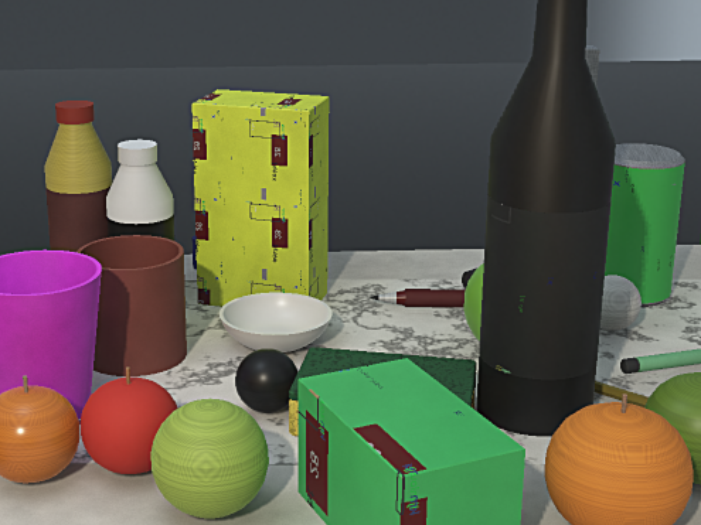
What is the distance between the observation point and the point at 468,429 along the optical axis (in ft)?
2.11

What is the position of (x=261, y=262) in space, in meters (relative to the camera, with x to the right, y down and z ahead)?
(-0.071, 0.000, 0.973)

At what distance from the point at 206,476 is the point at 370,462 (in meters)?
0.10

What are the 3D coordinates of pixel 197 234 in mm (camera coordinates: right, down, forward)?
(-123, -23, 980)

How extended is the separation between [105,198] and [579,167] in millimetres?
405

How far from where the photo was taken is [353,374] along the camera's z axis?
0.70m

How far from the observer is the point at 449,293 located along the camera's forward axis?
99.6 cm

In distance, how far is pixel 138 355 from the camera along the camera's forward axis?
2.833 feet

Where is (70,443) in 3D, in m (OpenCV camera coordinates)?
(-0.165, 0.107, 0.714)

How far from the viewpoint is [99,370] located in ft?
2.86

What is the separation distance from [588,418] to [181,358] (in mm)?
335

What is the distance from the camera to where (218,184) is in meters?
0.96

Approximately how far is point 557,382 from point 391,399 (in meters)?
0.15

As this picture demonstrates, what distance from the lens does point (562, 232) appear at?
2.461ft

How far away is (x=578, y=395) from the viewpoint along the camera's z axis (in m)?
0.79

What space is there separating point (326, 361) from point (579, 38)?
0.869 ft

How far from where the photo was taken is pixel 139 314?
2.800 feet

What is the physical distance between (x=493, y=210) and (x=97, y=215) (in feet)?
1.15
